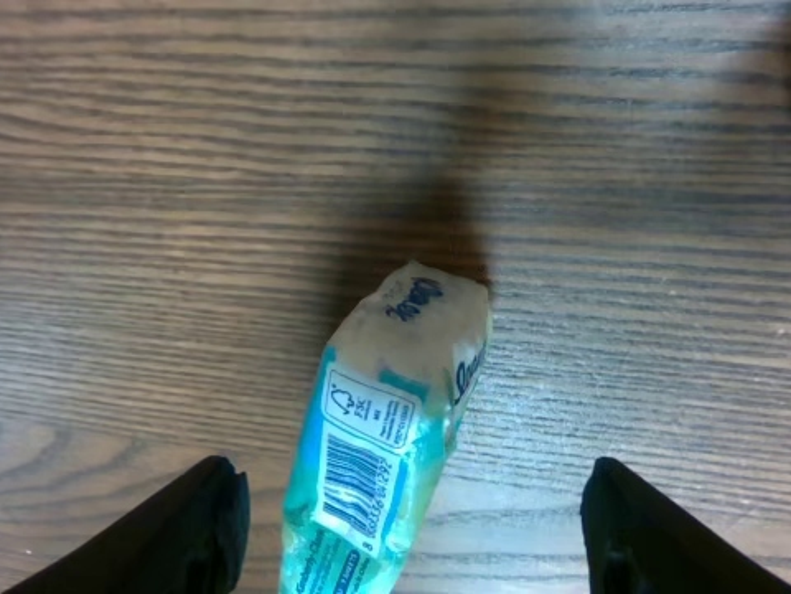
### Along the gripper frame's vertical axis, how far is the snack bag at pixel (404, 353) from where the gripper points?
up by 2.0 cm

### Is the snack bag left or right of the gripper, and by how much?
right by 0.2 cm

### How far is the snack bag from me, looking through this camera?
9.8 cm

